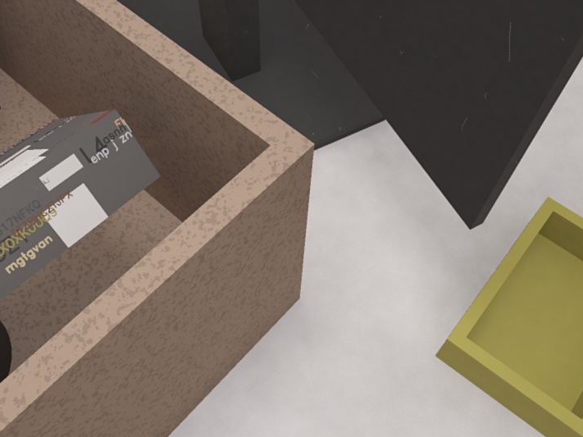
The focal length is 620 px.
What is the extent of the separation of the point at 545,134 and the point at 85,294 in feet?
1.18

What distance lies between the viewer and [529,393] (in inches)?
13.74

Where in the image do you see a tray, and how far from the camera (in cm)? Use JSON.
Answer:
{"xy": [550, 326], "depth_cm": 40.1}

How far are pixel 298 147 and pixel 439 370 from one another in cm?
20.0

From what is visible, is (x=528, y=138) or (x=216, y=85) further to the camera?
(x=216, y=85)

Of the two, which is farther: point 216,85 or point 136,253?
point 136,253

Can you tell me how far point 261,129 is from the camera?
0.27m

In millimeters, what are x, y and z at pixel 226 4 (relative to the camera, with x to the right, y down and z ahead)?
(-44, -145, 422)

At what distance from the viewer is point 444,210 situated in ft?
1.46

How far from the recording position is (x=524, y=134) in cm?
23.8

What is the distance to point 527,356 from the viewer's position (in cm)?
39.0

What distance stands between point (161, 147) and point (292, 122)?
0.14m

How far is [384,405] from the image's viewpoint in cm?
37.6

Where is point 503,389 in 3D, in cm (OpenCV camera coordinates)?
(12.5, 10.1, 36.2)

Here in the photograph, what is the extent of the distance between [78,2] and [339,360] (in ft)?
0.82

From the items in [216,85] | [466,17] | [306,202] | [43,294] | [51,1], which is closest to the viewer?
[466,17]

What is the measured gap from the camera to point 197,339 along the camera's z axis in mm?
298

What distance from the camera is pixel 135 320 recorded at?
0.755ft
